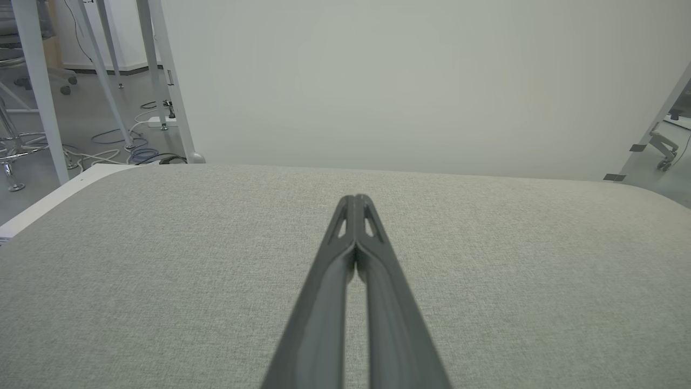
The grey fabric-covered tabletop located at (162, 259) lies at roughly 26.4 centimetres from the camera.
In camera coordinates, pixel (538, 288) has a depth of 26.2 centimetres.
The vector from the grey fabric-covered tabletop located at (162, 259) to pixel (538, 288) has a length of 38.4 centimetres.
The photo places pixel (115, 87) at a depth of 206.2 centimetres.
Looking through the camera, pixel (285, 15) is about 53.7 centimetres away.
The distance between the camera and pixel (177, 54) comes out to 58.7 centimetres.
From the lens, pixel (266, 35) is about 55.9 centimetres away.
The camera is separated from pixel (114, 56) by 208.7 centimetres.
